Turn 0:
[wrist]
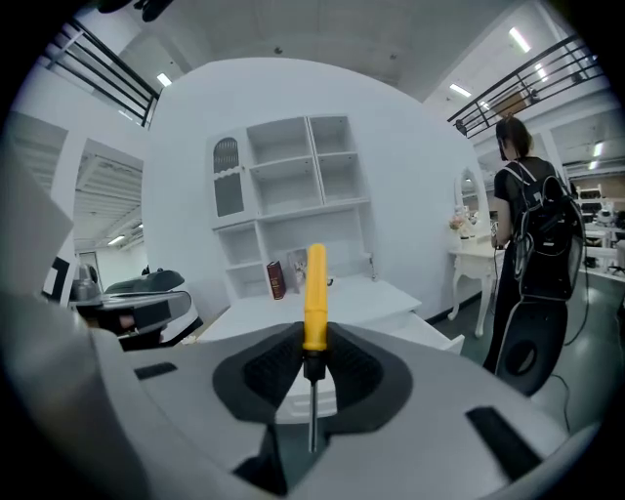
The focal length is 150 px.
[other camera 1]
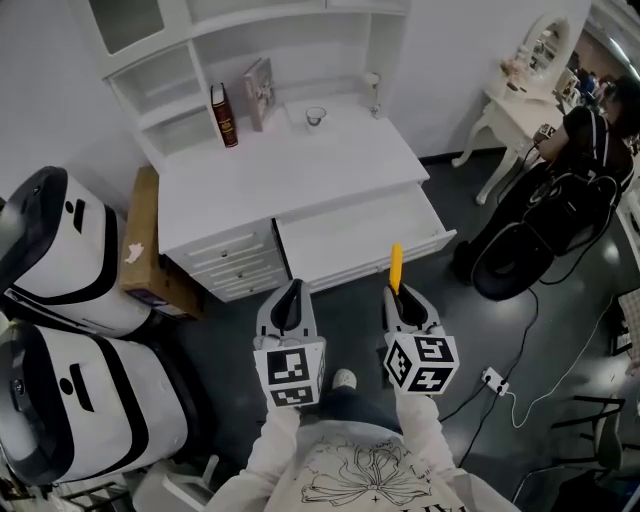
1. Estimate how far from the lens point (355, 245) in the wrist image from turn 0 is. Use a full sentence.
The camera is separated from point (355, 245) in the wrist image from turn 0 by 113.1 centimetres.
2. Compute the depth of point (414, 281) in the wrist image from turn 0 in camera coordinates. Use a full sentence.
Point (414, 281) in the wrist image from turn 0 has a depth from the camera of 119.1 centimetres.
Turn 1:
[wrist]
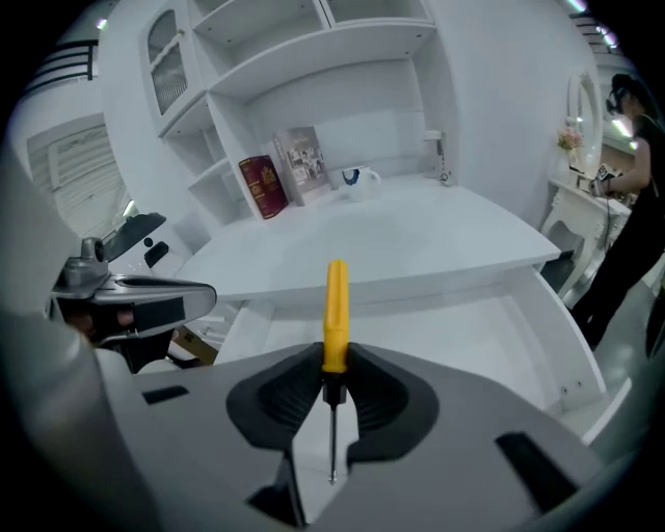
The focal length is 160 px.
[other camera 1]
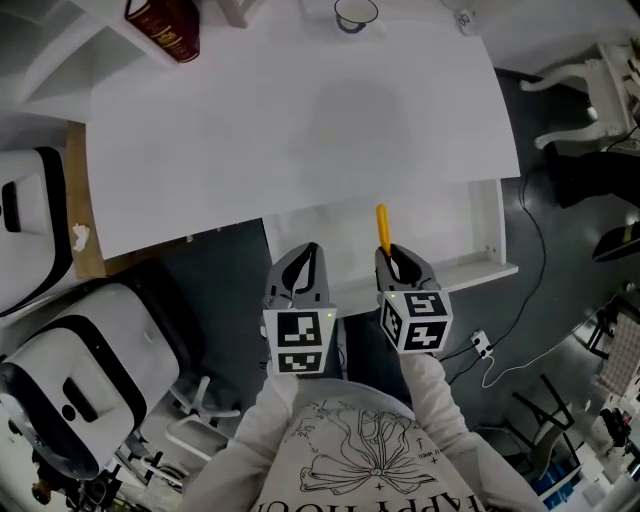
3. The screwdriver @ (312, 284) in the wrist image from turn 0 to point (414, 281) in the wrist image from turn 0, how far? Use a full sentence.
The direct distance between the screwdriver @ (312, 284) in the wrist image from turn 0 and point (414, 281) in the wrist image from turn 0 works out to 142.7 centimetres.
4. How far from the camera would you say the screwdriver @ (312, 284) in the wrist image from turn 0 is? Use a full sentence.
The range from the camera to the screwdriver @ (312, 284) in the wrist image from turn 0 is 12.1 centimetres.
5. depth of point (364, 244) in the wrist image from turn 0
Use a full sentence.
The z-distance from the camera to point (364, 244) in the wrist image from turn 0 is 110.4 centimetres.
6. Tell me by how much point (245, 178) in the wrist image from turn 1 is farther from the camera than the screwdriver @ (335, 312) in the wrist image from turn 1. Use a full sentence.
The difference in camera distance, point (245, 178) in the wrist image from turn 1 minus the screwdriver @ (335, 312) in the wrist image from turn 1, is 34.1 centimetres.
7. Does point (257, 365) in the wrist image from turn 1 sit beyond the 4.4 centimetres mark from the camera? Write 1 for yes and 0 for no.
1
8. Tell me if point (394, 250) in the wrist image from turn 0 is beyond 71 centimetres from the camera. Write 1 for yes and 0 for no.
1
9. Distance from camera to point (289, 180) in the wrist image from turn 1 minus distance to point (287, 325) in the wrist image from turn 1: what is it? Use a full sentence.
The extra depth of point (289, 180) in the wrist image from turn 1 over point (287, 325) in the wrist image from turn 1 is 19.2 centimetres.
